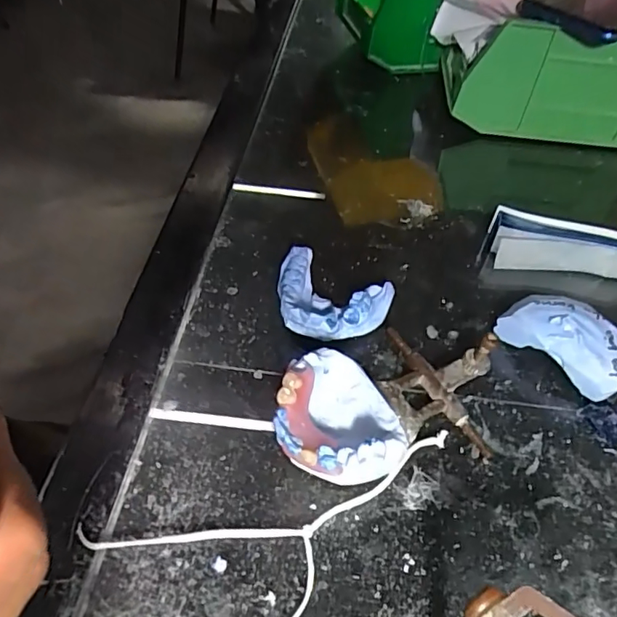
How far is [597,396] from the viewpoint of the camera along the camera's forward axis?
249 millimetres

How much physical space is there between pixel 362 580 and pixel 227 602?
5.2cm

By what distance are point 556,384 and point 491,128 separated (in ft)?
0.759

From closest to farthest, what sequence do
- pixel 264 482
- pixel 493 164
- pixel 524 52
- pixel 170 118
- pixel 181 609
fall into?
1. pixel 181 609
2. pixel 264 482
3. pixel 524 52
4. pixel 493 164
5. pixel 170 118

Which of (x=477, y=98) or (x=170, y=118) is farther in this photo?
(x=170, y=118)

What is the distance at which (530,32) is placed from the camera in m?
0.345

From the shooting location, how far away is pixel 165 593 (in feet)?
0.658

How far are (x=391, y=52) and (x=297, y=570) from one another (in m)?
0.417

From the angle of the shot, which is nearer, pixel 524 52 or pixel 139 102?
pixel 524 52

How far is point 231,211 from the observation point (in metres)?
0.338

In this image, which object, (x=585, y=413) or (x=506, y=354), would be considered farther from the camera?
(x=506, y=354)

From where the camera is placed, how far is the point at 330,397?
226 mm

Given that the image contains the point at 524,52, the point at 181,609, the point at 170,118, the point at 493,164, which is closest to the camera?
the point at 181,609

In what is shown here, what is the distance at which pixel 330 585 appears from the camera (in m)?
0.202

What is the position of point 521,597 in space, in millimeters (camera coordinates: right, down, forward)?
(63, 85, 152)

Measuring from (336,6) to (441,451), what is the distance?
18.82 inches

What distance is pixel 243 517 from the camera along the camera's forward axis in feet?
0.719

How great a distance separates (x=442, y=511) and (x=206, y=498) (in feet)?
0.332

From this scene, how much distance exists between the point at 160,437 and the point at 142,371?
3.9cm

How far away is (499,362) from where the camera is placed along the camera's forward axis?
27.4 centimetres

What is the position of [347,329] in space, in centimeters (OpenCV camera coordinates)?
(2.0, 1.1, 26.3)

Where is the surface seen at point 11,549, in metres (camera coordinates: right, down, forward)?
(-0.063, 0.051, 0.113)

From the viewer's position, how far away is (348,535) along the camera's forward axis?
0.702ft
